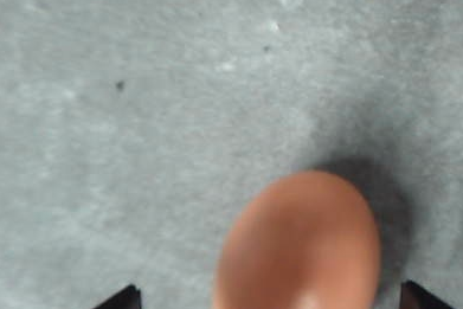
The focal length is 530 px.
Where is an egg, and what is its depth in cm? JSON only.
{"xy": [296, 281], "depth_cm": 13.3}
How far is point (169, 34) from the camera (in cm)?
19.3
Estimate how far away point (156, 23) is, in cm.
19.5
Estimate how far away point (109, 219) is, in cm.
19.1
